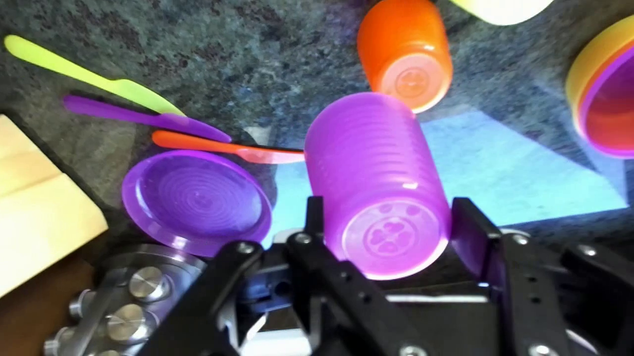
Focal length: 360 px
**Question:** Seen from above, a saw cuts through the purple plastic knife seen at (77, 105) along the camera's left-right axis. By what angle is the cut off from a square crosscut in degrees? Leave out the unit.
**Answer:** 79

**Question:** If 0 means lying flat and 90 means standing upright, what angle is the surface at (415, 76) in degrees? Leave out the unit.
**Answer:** 0

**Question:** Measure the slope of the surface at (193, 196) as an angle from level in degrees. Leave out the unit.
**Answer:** 1

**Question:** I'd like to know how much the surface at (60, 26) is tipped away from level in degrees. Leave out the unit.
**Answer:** 0

